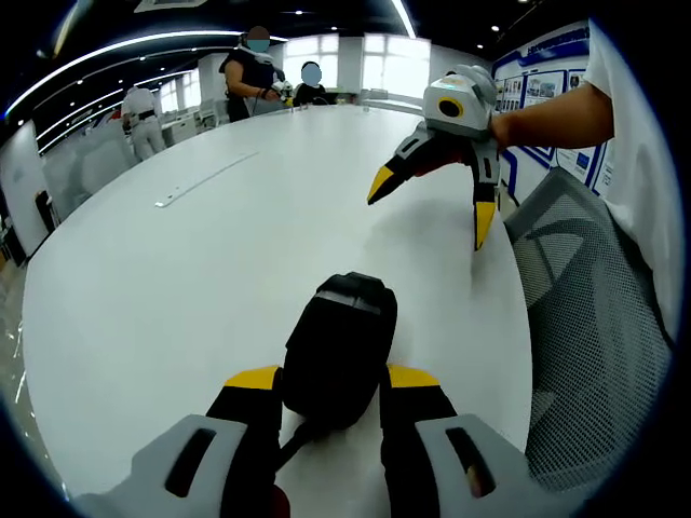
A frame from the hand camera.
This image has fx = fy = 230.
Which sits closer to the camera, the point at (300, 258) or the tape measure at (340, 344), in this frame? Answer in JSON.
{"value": "tape measure at (340, 344)"}
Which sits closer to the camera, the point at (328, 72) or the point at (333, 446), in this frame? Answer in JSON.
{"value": "point at (333, 446)"}
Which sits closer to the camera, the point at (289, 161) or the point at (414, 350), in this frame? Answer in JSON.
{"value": "point at (414, 350)"}
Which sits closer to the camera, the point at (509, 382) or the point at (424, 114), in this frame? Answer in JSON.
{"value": "point at (509, 382)"}
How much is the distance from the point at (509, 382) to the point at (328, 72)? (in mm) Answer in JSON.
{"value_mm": 6361}
